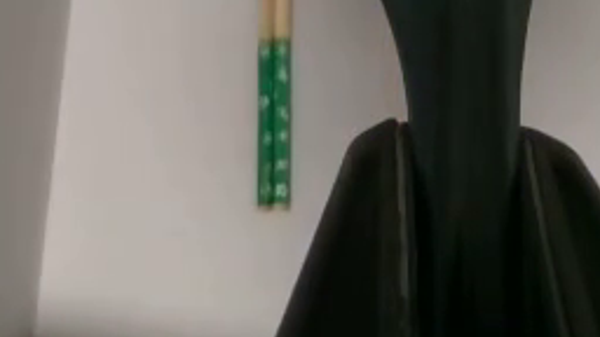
Is pixel <12, 111> more distant from the camera than 800 mm?
No

What is the true 3D distance from pixel <308, 45> to pixel <12, 111>? A rough figure will do. Reply in plain English.
Pixel <308, 45> and pixel <12, 111> sit about 129 mm from each other.

Taking depth into account, what's the distance between pixel <106, 38> and pixel <174, 244>? A rough figure will do. Reply in plain English.
The vector from pixel <106, 38> to pixel <174, 244> has a length of 101 mm.

Depth to pixel <120, 251>, please. A rough figure will do. Reply in plain English.
The image puts pixel <120, 251> at a depth of 379 mm.

